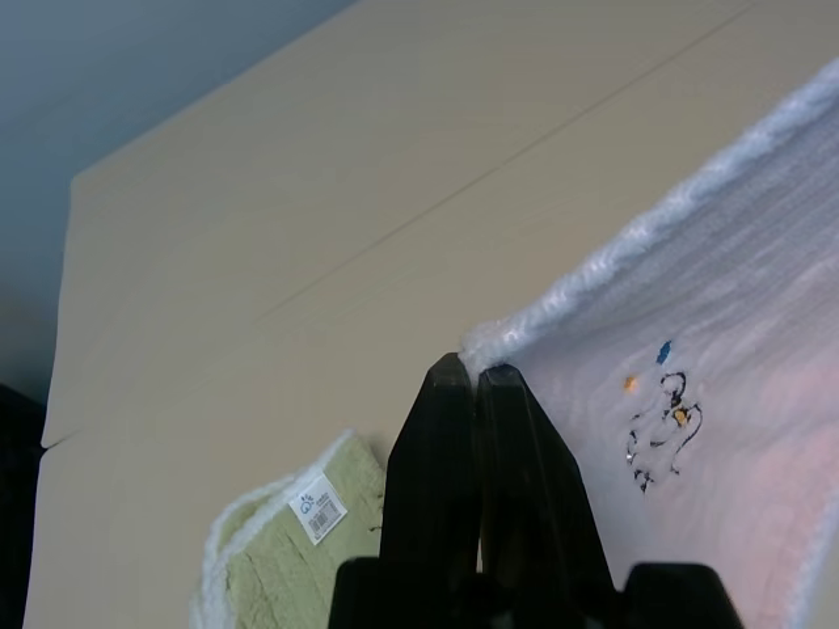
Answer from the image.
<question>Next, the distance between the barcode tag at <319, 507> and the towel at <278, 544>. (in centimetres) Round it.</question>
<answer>3 cm</answer>
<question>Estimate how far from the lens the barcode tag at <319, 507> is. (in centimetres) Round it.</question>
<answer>28 cm</answer>
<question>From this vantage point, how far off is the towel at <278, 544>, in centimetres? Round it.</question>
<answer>28 cm</answer>
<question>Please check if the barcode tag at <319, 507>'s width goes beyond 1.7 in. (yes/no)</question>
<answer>no</answer>
